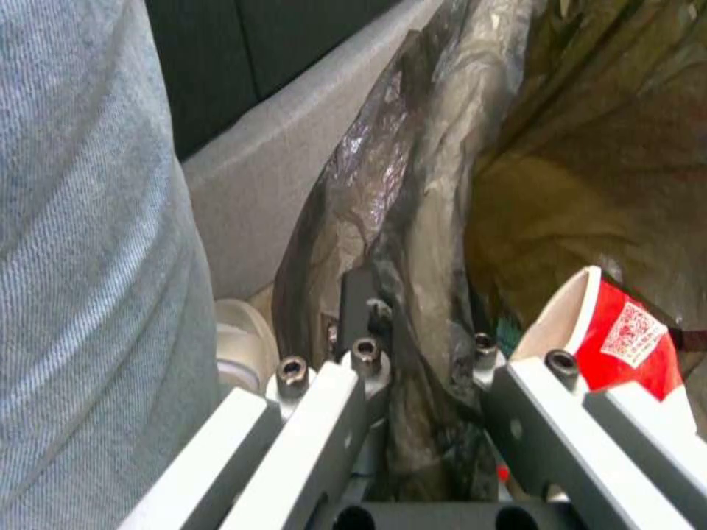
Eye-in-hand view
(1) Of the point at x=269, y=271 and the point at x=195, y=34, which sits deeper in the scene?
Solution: The point at x=269, y=271.
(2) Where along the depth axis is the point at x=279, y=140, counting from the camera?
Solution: 421 millimeters.
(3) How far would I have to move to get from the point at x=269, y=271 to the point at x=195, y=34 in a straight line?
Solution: 247 millimeters.
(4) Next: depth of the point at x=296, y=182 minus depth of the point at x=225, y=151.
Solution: 77 millimeters.
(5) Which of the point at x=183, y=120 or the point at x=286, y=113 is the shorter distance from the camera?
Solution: The point at x=183, y=120.
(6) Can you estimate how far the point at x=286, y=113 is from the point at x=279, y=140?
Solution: 26 millimeters.
